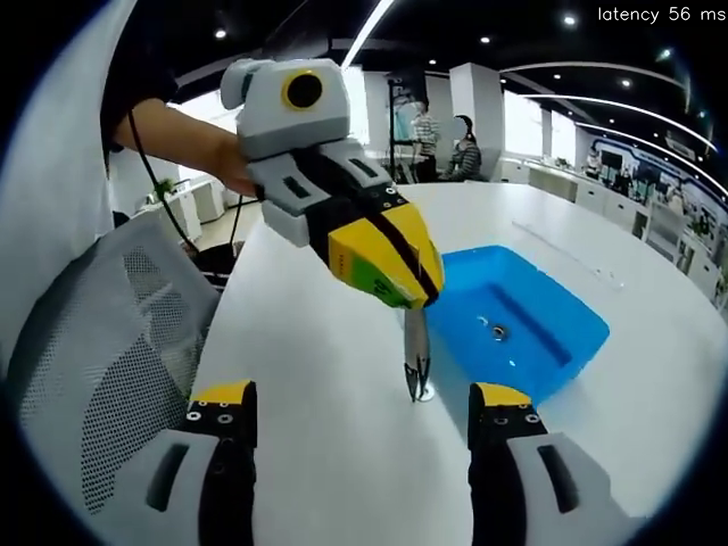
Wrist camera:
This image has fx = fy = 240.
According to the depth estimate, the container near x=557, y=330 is 6.8 in from the camera.
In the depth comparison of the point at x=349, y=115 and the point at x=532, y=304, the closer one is the point at x=349, y=115.
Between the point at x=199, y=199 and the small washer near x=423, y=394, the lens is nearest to the small washer near x=423, y=394.
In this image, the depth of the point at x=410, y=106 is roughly 63.8 in.
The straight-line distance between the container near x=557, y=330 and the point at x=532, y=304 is 1.7 in.
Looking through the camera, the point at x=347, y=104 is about 5.3 in away.
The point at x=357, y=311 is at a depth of 10.0 in.
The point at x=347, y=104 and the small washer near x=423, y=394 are 8.5 in apart.
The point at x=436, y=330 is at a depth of 8.6 in.
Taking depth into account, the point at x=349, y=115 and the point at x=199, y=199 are 173.1 in apart.
